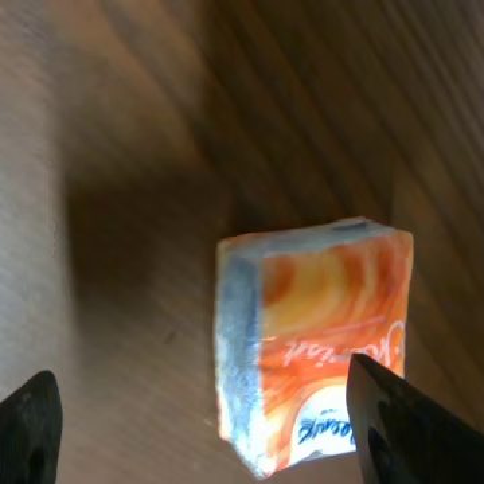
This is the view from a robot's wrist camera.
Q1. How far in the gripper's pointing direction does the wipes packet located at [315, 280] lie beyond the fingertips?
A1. Projected onto the approach axis, the distance from the fingertips to the wipes packet located at [315, 280] comes to 2.6 centimetres.

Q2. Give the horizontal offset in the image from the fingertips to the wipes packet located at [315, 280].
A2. The side offset from the fingertips to the wipes packet located at [315, 280] works out to 3.2 centimetres right.

